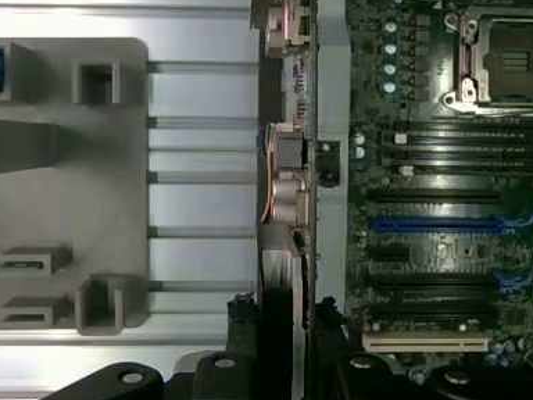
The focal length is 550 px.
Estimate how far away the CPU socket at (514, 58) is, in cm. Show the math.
True span ≈ 7.4 cm
Edge pixels: (512, 114), (516, 8)
Apparent span = √((516 - 512)² + (114 - 8)²) = 106 px
Depth = focal length × true span / apparent span = 550 × 7.4 / 106 = 38.4 cm
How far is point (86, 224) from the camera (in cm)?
39.1
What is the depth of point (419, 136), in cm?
38.0
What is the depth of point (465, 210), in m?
0.38
